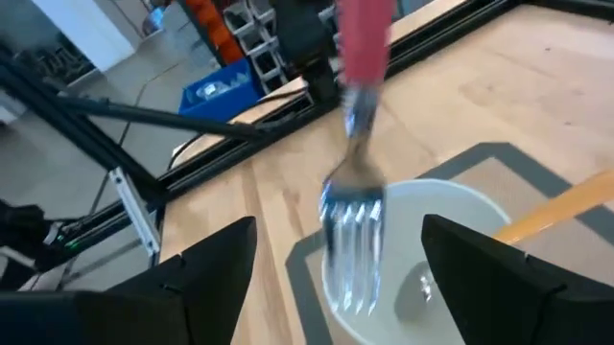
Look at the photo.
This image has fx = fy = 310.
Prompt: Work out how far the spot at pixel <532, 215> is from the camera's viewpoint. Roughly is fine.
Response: 20 cm

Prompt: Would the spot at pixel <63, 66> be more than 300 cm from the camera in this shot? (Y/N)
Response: Y

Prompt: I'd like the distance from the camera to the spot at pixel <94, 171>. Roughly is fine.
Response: 293 cm

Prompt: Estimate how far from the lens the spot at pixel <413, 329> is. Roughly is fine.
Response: 27 cm

